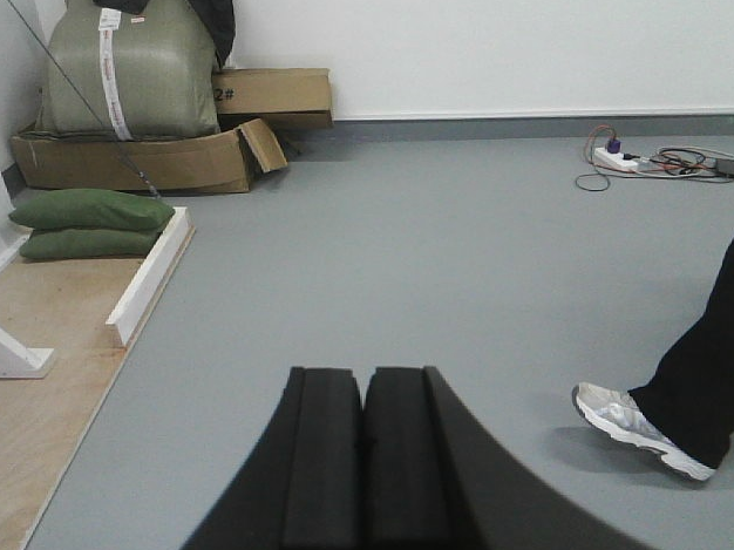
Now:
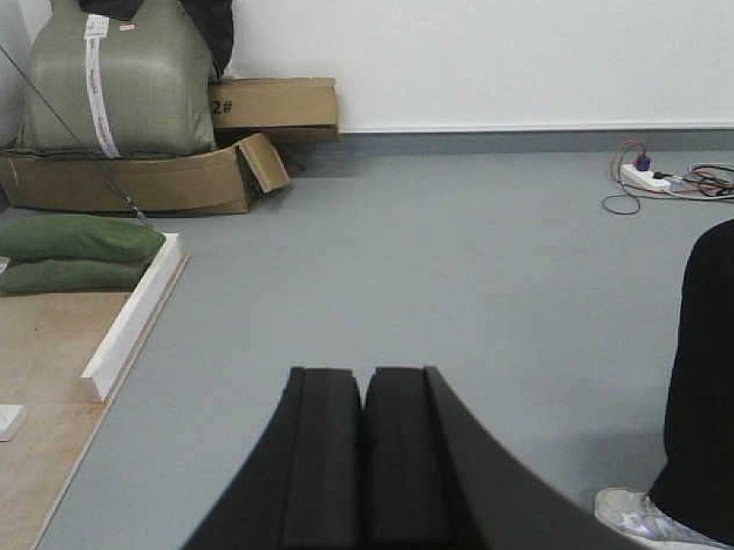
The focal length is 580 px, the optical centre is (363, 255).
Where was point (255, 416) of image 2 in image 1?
[259, 358]
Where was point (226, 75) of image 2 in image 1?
[228, 66]
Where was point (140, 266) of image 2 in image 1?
[153, 234]
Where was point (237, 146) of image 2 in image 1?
[239, 129]
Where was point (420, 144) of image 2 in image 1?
[408, 131]
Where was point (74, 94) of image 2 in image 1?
[89, 81]
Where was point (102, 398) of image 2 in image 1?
[124, 343]
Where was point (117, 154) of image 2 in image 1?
[129, 136]
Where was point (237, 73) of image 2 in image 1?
[237, 64]
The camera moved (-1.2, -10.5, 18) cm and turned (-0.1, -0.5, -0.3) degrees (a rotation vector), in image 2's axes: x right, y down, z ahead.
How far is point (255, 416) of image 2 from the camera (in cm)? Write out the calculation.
In image 1: (259, 358)
Lens distortion: small
Without the rotation = (259, 358) rotated by (0.1, 0.5, 0.3) degrees = (264, 356)
Shift in y = 356 - 416 = -60 px
Pixels from centre = 356 - 255 = 101 px
Depth = (focal length * move down - pixels from centre * move ahead) / shift = (580 * (-10.5) - 101 * 18) / (-60) = (-6090 - 1818) / (-60) = -7908 / (-60) = 131.8 cm
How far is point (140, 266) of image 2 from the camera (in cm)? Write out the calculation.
In image 1: (153, 234)
Lens distortion: small
Without the rotation = (153, 234) rotated by (0.1, 0.5, 0.3) degrees = (159, 232)
Shift in y = 232 - 266 = -34 px
Pixels from centre = 232 - 255 = -23 px
Depth = (focal length * move down - pixels from centre * move ahead) / shift = (580 * (-10.5) - (-23) * 18) / (-34) = (-6090 - (-414)) / (-34) = -5676 / (-34) = 166.9 cm
